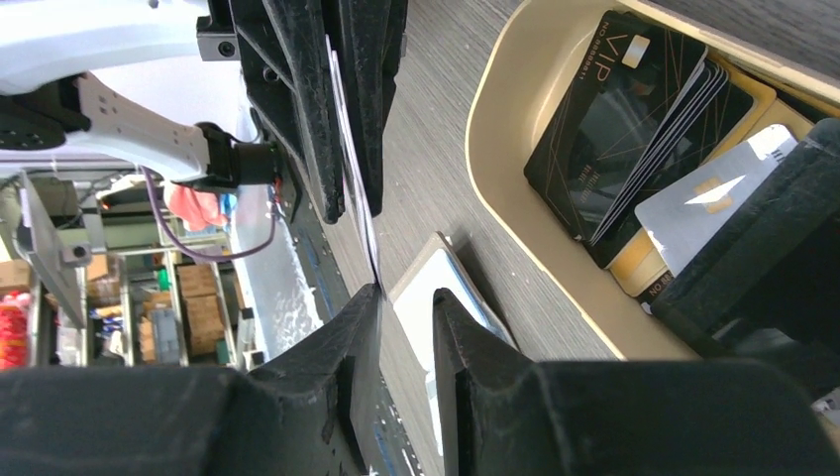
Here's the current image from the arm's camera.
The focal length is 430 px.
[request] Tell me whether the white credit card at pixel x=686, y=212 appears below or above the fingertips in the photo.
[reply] In the photo, the white credit card at pixel x=686, y=212 is above the fingertips.
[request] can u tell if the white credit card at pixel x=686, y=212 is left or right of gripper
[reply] That's right.
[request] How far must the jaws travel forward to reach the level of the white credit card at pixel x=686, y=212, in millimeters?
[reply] 25 mm ahead.
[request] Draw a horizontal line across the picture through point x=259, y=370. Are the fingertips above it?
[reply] Yes.
